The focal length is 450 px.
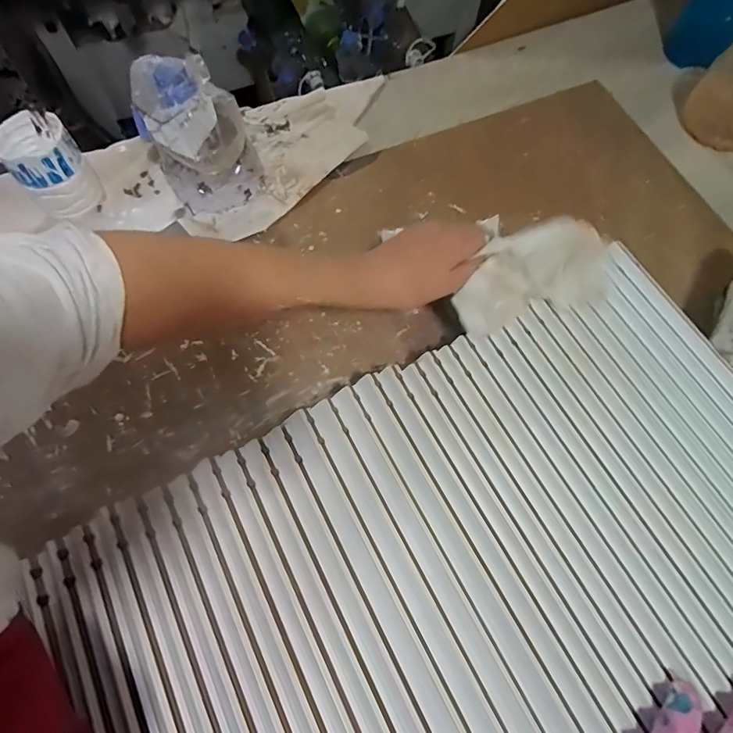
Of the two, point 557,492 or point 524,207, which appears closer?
point 557,492

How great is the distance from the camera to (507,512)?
398 millimetres

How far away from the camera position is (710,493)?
1.306ft

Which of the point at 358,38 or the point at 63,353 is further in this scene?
the point at 358,38

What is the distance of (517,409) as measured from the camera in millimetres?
411

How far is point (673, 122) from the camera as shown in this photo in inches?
22.77

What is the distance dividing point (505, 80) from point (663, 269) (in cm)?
31.9

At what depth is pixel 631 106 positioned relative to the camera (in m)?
0.592

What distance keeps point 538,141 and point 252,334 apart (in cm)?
42.2

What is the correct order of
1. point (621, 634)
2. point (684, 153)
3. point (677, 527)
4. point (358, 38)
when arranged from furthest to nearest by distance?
point (358, 38) → point (684, 153) → point (677, 527) → point (621, 634)

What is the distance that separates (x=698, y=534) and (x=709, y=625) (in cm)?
7.1

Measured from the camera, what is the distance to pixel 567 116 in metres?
0.571

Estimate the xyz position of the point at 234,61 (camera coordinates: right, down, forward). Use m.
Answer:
(-0.394, -0.914, 1.347)

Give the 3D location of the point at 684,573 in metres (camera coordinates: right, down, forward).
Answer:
(0.262, 0.170, 0.370)

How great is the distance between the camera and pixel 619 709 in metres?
0.316

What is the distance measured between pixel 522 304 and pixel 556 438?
129 mm

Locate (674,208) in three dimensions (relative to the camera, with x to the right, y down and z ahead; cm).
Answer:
(35.4, -18.2, 51.8)

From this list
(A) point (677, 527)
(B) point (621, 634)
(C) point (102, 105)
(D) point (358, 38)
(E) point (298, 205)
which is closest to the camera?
(B) point (621, 634)

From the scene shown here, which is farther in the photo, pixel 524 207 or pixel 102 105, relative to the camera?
pixel 102 105

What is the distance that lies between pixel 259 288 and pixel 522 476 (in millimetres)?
279

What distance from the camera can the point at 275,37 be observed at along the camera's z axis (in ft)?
4.144

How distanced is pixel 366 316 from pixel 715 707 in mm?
403

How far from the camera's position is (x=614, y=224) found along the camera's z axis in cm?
50.9
